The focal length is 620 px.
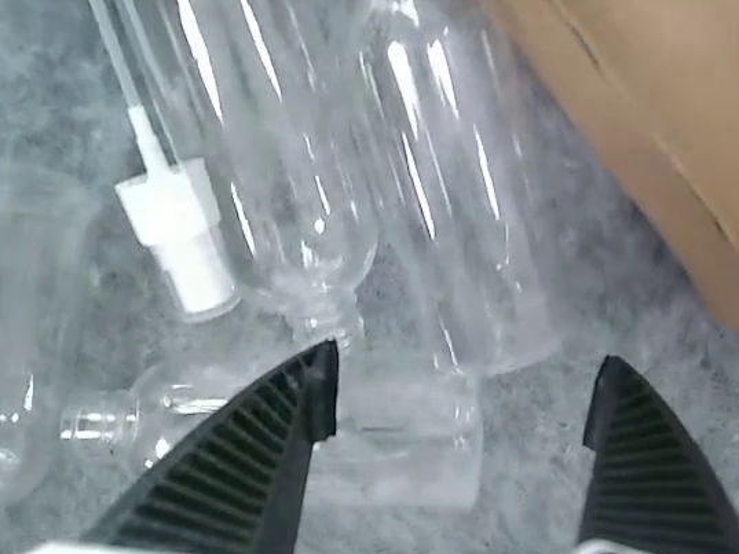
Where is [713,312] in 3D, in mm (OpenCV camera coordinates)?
(107, 11, 193)

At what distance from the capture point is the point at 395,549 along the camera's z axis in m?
0.223

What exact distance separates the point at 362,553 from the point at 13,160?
171mm

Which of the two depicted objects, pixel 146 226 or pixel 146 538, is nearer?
pixel 146 538

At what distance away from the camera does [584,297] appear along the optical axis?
0.637ft

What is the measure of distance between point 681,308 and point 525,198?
0.206 ft

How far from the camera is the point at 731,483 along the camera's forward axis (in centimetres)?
21.6

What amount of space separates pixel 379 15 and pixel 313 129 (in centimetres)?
3.6

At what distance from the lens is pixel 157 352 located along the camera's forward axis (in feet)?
0.652

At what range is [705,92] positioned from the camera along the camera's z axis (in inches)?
6.92

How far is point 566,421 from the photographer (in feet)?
0.683

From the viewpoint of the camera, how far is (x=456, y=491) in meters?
0.216

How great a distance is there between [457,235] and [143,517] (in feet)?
0.410

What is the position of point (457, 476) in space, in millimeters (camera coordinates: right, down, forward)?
(30, 68, 214)

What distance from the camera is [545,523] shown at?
0.220 metres

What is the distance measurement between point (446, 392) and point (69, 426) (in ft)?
0.405

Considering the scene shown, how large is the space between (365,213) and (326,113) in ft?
0.102

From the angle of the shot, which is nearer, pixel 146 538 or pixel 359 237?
pixel 146 538

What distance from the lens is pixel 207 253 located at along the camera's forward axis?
0.177 m

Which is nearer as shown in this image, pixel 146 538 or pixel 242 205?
pixel 146 538

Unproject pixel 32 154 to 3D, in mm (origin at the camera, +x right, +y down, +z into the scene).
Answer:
(-98, -36, 183)
